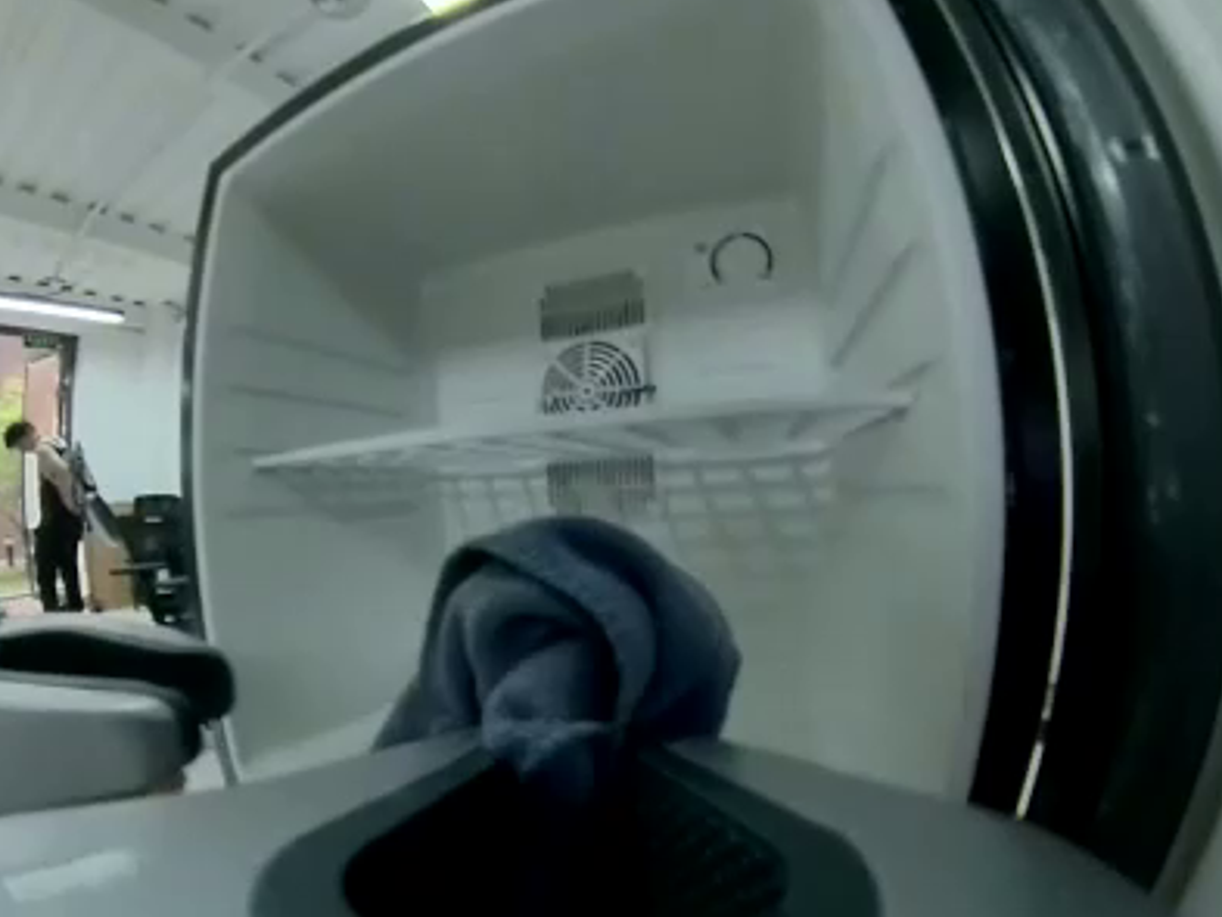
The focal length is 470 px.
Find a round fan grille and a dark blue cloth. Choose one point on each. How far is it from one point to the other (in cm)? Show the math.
Round fan grille: pixel (592, 374), depth ≈ 35.0 cm
Dark blue cloth: pixel (573, 641), depth ≈ 9.9 cm
Difference in the image plane ≈ 12.6 cm
Depth difference = 35.0 − 9.9 = 25.1 cm
Straight-line distance = √(difference in the image plane² + depth difference²) = √(12.6² + 25.1²) = 28.1 cm
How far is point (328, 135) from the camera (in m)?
0.216
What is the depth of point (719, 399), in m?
0.326
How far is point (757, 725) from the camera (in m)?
0.321
